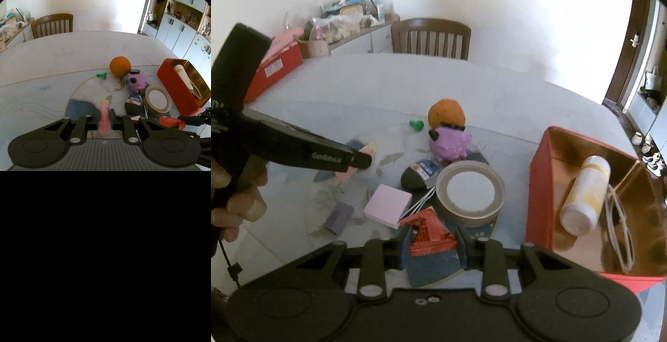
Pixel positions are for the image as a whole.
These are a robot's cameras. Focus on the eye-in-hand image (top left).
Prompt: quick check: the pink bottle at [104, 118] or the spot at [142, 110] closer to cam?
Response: The pink bottle at [104, 118]

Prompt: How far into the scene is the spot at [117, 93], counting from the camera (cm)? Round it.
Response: 23 cm

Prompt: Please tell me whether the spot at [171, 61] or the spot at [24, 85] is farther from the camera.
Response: The spot at [171, 61]

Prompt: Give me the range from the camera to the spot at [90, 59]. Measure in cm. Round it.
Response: 29 cm

